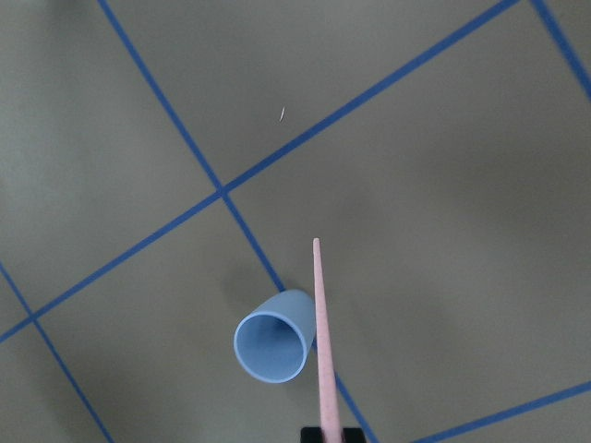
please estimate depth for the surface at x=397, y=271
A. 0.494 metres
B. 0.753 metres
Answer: A. 0.494 metres
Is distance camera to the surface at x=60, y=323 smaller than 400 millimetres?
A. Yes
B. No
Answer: B. No
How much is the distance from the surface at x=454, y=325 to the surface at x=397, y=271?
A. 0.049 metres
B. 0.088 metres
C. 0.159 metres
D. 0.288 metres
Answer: B. 0.088 metres
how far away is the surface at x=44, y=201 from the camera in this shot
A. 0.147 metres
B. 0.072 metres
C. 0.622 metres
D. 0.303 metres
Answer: C. 0.622 metres
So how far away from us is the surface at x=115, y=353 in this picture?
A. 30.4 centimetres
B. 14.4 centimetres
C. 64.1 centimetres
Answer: C. 64.1 centimetres
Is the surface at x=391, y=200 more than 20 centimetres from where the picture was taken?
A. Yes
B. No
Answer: A. Yes
